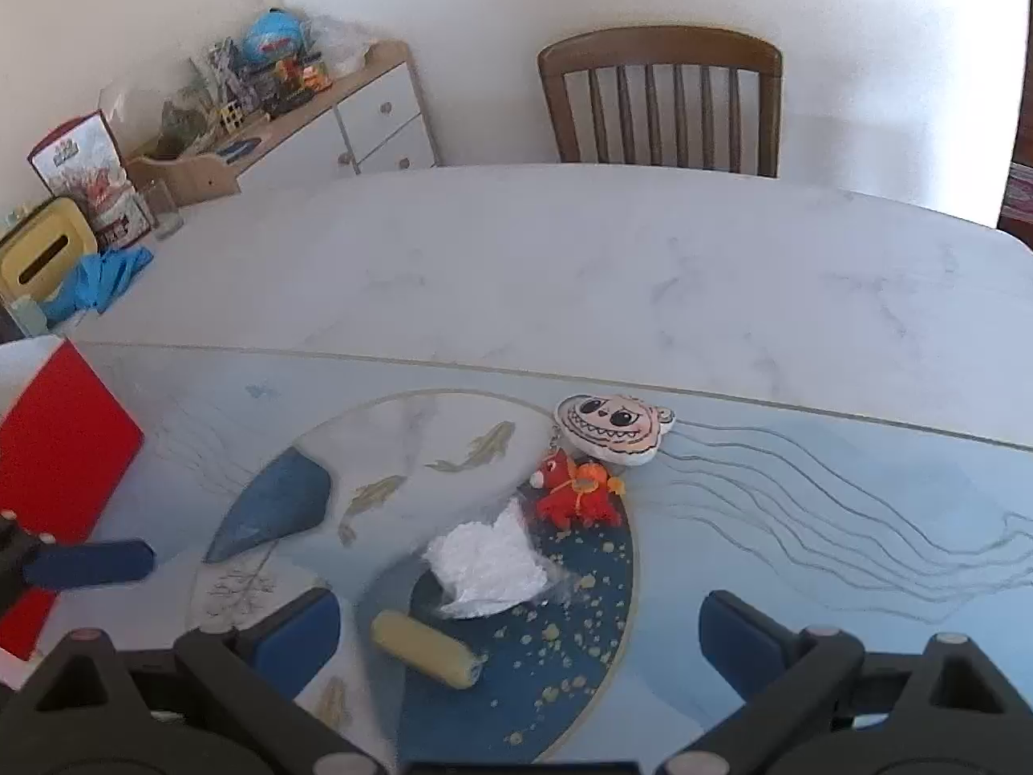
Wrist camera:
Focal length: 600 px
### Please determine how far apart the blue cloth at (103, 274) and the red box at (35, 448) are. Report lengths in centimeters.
Best guess: 43.1 cm.

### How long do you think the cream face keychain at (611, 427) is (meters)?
I'd put the cream face keychain at (611, 427) at 0.057 m.

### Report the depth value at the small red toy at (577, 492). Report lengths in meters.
Depth: 0.280 m.

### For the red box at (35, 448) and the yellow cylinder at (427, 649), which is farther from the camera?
It's the red box.

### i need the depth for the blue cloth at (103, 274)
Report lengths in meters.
The depth is 0.605 m.

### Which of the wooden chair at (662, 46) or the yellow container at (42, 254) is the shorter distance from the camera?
The yellow container, it seems.

